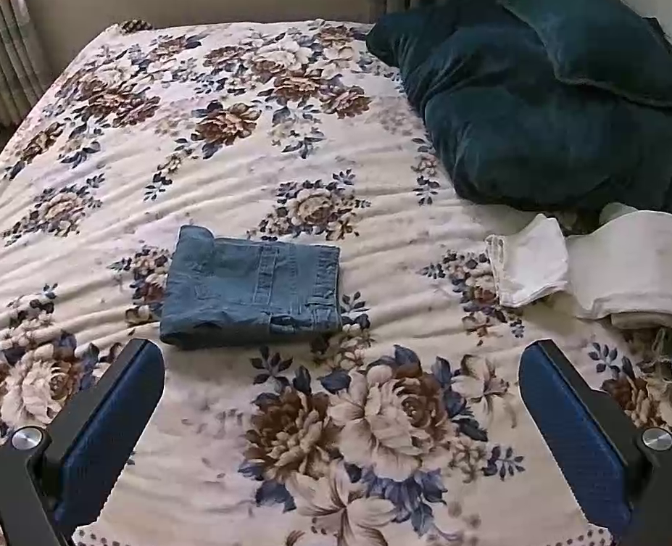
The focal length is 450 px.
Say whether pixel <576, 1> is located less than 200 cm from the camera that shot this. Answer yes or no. yes
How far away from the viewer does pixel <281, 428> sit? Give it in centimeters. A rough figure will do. In this image, the depth of pixel <281, 428> is roughly 65 cm.
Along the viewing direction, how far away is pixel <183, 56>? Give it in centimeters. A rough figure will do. The depth of pixel <183, 56> is 128 cm.
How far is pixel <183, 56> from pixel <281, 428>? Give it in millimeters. The estimated distance from pixel <281, 428> to pixel <183, 56> is 1199 mm.
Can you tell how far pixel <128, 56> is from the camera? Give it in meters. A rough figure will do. Pixel <128, 56> appears at a camera distance of 1.29 m.
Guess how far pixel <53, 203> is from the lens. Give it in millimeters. The z-distance from the camera to pixel <53, 203> is 889 mm.
